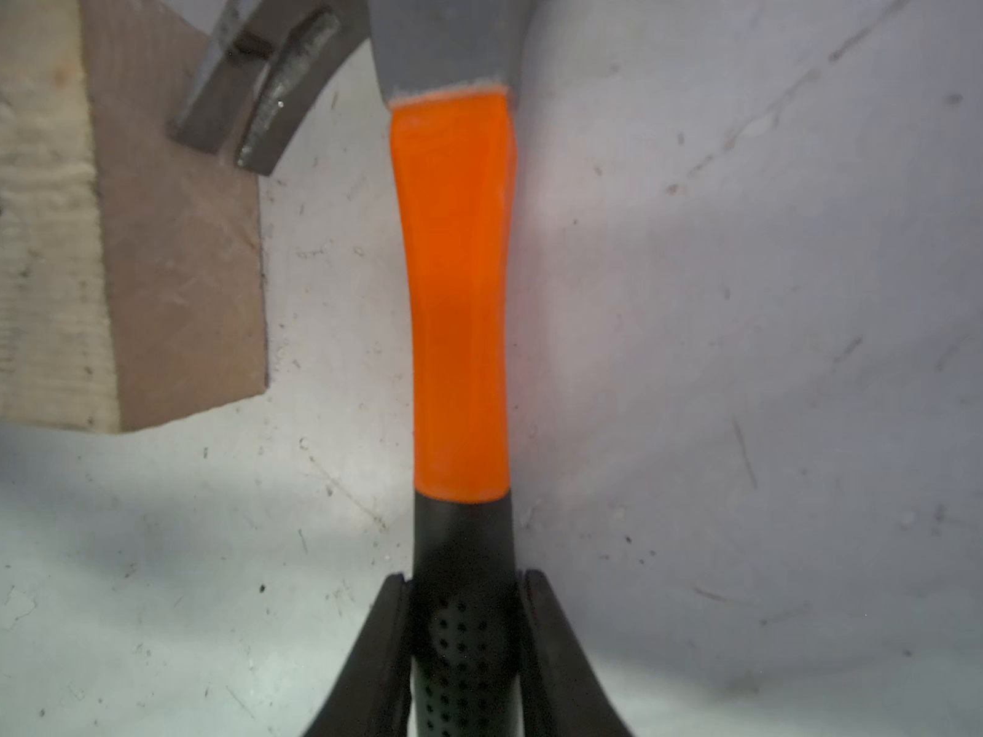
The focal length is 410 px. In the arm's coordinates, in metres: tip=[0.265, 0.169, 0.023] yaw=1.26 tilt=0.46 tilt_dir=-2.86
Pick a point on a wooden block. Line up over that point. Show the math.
Wooden block: pixel (73, 300)
Where the gripper would land: (464, 595)
Gap right in the picture: about -0.069 m
Gap up in the picture: about 0.062 m
Picture right, in the arm's axes = (cos(yaw), sin(yaw)) = (cos(1.26), sin(1.26)) = (0.306, 0.952)
Picture up, in the arm's axes = (-sin(yaw), cos(yaw)) = (-0.952, 0.306)
Move = gap right * picture right + gap up * picture up = -0.069 * (0.306, 0.952) + 0.062 * (-0.952, 0.306) = (-0.080, -0.047) m
New position = tip + move = (0.265, 0.169) + (-0.080, -0.047) = (0.185, 0.122) m
Length of the move = sqrt((-0.080)^2 + (-0.047)^2) = 0.093 m
Lined up before the move (within 0.02 m)? 0.093 >= 0.02, so no
